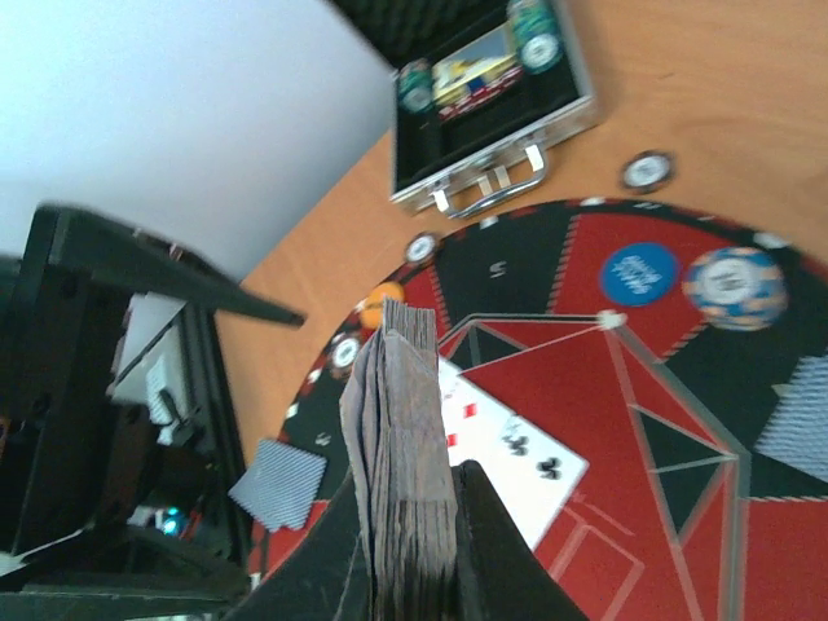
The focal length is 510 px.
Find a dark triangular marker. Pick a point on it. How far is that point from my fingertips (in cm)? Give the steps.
Where the fingertips would meet: pixel (421, 480), depth ~ 9.6 cm
Dark triangular marker: pixel (670, 446), depth ~ 29.4 cm
Forward = object depth - fingertip depth = 29.4 - 9.6 = 19.8 cm
Right of the fingertips ~ 14.9 cm
Down from the fingertips ~ 4.9 cm
Total distance = sqrt(forward**2 + right**2 + down**2) = sqrt(19.8**2 + 14.9**2 + 4.9**2) = 25.3 cm
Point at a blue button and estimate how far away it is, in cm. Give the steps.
Location: (642, 271)
Opposite edges: (612, 300), (665, 247)
Apparent size = sqrt((665 - 612)**2 + (300 - 247)**2) = 75 px
True size ~ 5.1 cm
Distance = focal length * true size / apparent size = 510 * 5.1 / 75 = 34.7 cm
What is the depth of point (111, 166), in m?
0.595
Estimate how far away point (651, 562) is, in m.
0.275
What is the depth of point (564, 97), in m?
0.425
